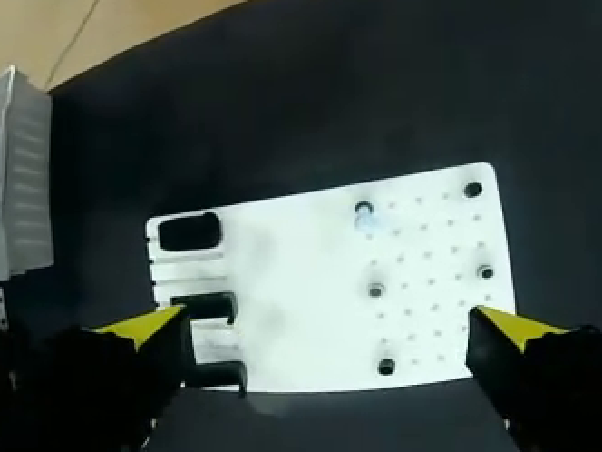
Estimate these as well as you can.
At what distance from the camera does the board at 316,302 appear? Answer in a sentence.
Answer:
The depth of the board at 316,302 is 28.9 cm.
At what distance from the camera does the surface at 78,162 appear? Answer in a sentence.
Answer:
The depth of the surface at 78,162 is 38.2 cm.
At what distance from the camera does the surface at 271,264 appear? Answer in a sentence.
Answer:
The depth of the surface at 271,264 is 30.0 cm.
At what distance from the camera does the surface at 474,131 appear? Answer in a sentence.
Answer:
The depth of the surface at 474,131 is 26.1 cm.
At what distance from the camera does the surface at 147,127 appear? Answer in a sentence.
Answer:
The depth of the surface at 147,127 is 35.1 cm.
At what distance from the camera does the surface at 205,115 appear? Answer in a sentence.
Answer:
The depth of the surface at 205,115 is 33.1 cm.
